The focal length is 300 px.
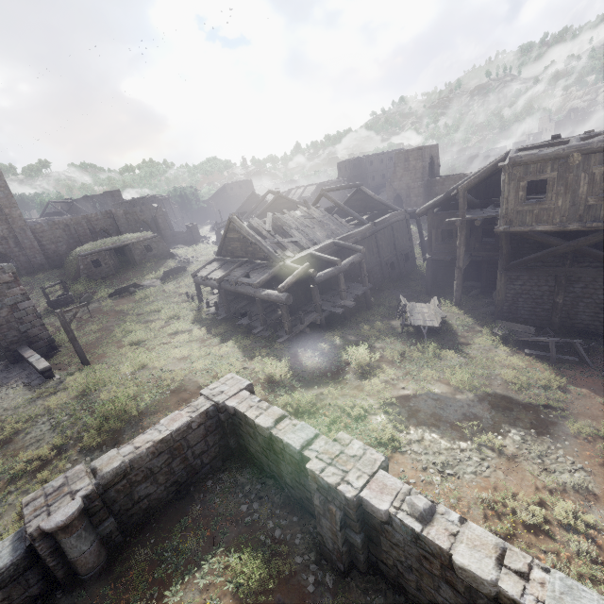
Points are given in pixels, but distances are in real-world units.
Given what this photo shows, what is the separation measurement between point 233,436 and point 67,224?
38.3 m

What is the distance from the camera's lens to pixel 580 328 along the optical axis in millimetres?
15500

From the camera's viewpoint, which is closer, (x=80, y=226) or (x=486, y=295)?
(x=486, y=295)

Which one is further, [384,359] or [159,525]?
[384,359]

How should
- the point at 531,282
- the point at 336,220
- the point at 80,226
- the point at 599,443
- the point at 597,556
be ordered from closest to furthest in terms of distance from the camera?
the point at 597,556 → the point at 599,443 → the point at 531,282 → the point at 336,220 → the point at 80,226

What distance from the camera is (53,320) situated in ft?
79.1

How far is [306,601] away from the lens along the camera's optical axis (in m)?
6.36

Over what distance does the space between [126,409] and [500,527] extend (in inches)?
502

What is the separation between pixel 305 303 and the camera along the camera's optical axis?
20.0m

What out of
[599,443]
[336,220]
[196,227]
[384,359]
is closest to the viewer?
[599,443]

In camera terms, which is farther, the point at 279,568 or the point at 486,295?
the point at 486,295

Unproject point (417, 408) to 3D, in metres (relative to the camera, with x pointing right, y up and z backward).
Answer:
(4.42, -4.06, -11.55)

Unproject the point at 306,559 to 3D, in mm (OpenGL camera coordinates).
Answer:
(100, -6064, -7121)

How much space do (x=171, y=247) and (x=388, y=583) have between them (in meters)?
45.0

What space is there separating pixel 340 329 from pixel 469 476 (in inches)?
387

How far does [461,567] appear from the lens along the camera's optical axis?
4.71 meters

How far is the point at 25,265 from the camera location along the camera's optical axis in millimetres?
32844

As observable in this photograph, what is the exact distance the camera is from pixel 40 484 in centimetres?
954

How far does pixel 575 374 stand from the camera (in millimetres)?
12391

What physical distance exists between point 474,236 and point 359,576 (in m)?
18.9

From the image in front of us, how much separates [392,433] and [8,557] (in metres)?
10.1

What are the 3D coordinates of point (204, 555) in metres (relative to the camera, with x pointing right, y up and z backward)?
(-2.40, -6.22, -7.41)

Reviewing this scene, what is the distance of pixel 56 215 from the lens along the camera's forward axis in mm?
65375
